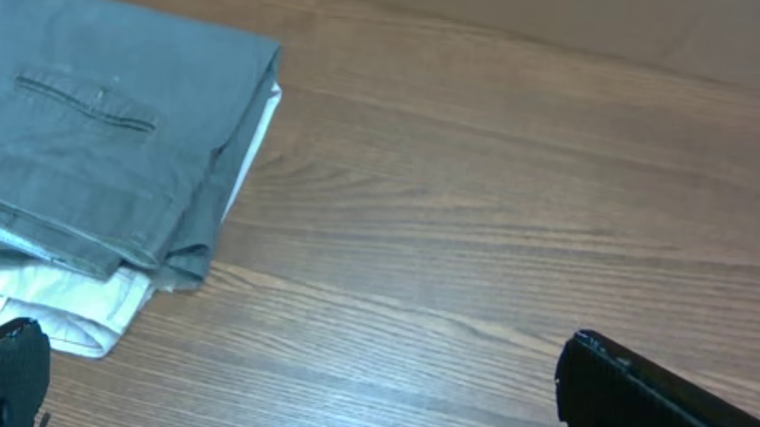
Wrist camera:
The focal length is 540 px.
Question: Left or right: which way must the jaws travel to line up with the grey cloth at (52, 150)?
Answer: Left, no doubt.

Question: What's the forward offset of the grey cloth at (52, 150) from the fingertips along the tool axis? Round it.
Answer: About 0.31 meters, forward only.

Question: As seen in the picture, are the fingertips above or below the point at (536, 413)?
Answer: The fingertips appear above the point at (536, 413) in the picture.

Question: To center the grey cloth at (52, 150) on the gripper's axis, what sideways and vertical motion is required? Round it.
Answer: The gripper should go 0.20 meters left and 0.11 meters down.

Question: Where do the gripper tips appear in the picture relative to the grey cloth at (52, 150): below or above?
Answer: The gripper tips appear below the grey cloth at (52, 150) in the picture.

